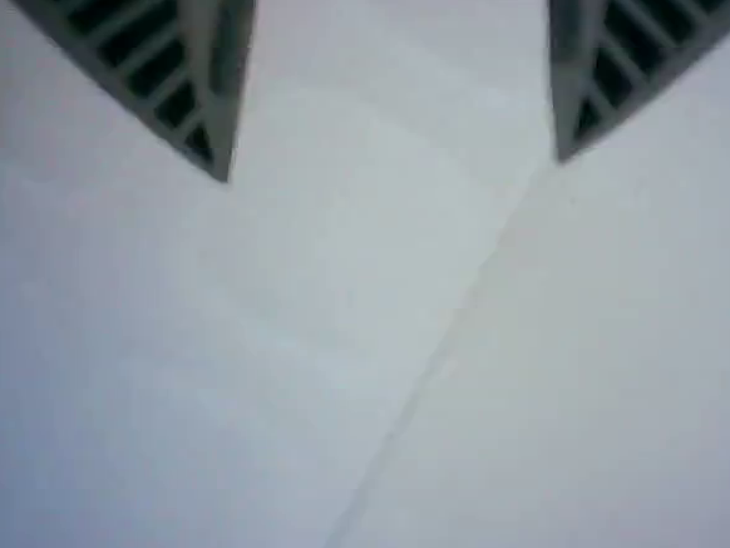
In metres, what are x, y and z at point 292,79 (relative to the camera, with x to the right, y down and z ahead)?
(-0.031, -0.084, 0.245)

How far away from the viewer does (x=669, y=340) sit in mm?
272

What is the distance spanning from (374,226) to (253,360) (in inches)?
3.25

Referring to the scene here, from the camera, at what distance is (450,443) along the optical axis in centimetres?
27.2

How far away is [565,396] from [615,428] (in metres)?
0.029

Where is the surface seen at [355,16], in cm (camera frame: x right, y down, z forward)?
(-0.4, -11.0, 24.3)

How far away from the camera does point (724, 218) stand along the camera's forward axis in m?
0.265

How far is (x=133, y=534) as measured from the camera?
0.269 m

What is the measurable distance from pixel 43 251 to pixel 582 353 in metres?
0.248

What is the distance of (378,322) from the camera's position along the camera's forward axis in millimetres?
262

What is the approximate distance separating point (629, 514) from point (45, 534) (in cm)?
27.7

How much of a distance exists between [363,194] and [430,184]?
3.1 cm

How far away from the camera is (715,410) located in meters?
0.278

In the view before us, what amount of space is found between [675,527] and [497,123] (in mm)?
212

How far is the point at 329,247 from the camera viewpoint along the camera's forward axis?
0.839 ft

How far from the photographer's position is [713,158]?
0.855 feet

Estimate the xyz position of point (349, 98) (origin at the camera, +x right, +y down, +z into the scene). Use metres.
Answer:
(-0.007, -0.077, 0.247)

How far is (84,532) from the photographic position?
267 mm
